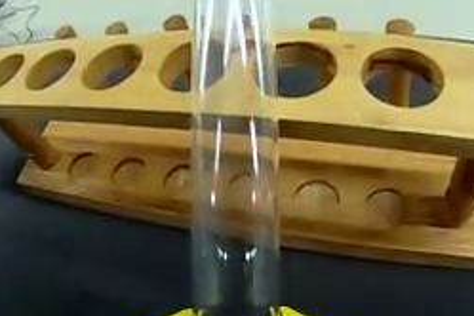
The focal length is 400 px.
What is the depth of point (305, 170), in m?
0.17
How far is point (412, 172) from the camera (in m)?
0.16
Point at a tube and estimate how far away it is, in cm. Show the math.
Location: (237, 229)
Edge pixels: (192, 244), (278, 243)
Size in the image = √((278 − 192)² + (244 − 243)²) = 86 px
Real size ≈ 2.1 cm
Depth = focal length × real size ÷ size in the image = 400 × 2.1 ÷ 86 = 9.8 cm
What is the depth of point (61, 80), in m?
0.13
